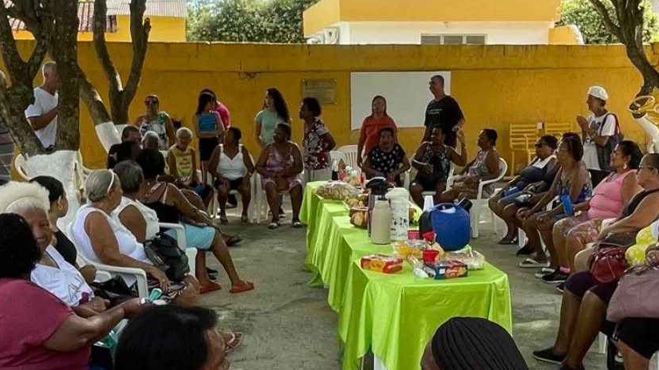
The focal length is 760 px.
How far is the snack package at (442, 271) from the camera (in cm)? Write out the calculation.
Edge pixels: (423, 271), (468, 267)
Physical span ≈ 21.9 cm
Apparent span = √((468 - 423)² + (271 - 267)²) = 45 px
Distance from the camera = focal length × physical span / apparent span = 760 × 21.9 / 45 = 369.9 cm
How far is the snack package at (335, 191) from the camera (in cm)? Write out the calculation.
Edge pixels: (315, 184), (359, 194)
Physical span ≈ 37.7 cm
Apparent span = √((359 - 315)² + (194 - 184)²) = 45 px
Distance from the camera = focal length × physical span / apparent span = 760 × 37.7 / 45 = 636.7 cm
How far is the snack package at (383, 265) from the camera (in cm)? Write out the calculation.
Edge pixels: (359, 261), (403, 266)
Physical span ≈ 22.7 cm
Apparent span = √((403 - 359)² + (266 - 261)²) = 44 px
Distance from the camera = focal length × physical span / apparent span = 760 × 22.7 / 44 = 392.1 cm
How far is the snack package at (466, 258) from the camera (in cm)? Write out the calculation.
Edge pixels: (449, 252), (483, 268)
Physical span ≈ 19.2 cm
Apparent span = √((483 - 449)² + (268 - 252)²) = 38 px
Distance from the camera = focal length × physical span / apparent span = 760 × 19.2 / 38 = 384.0 cm
